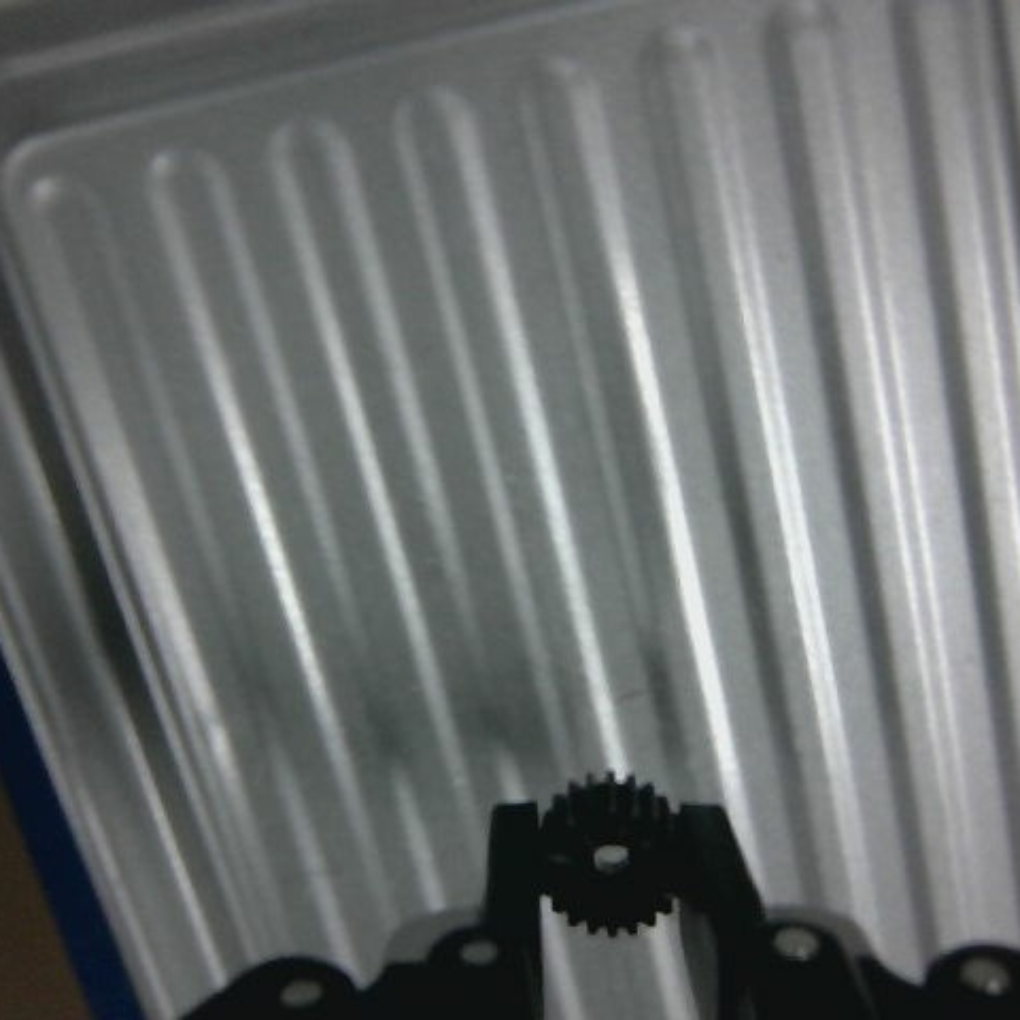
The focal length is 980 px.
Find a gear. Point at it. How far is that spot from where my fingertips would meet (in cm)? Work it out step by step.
Where the fingertips would meet: pixel (610, 872), depth ≈ 16.0 cm
Gear: pixel (604, 829), depth ≈ 14.8 cm
Forward = object depth - fingertip depth = 14.8 - 16.0 = -1.2 cm
Right of the fingertips ≈ -0.2 cm
Down from the fingertips ≈ -1.1 cm
Total distance = sqrt(forward^2 + right^2 + down^2) = sqrt((-1.2)^2 + (-0.2)^2 + (-1.1)^2) = 1.6 cm
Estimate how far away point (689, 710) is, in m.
0.178
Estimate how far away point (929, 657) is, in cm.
17.6
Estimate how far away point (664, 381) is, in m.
0.165
